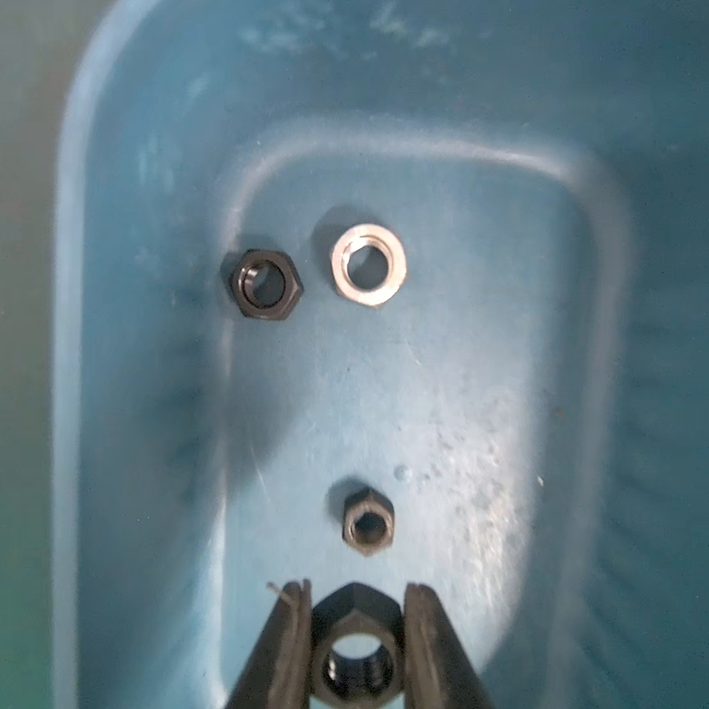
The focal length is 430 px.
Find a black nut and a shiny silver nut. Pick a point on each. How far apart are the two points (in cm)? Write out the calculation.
Black nut: pixel (267, 286), depth ≈ 14.0 cm
Shiny silver nut: pixel (368, 519), depth ≈ 15.2 cm
Gap across the image ≈ 8.2 cm
Depth gap = 15.2 − 14.0 = 1.2 cm
Total distance = √(gap across the image² + depth gap²) = √(8.2² + 1.2²) = 8.3 cm
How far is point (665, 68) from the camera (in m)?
0.098
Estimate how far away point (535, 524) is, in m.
0.156
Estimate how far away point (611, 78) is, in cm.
10.7
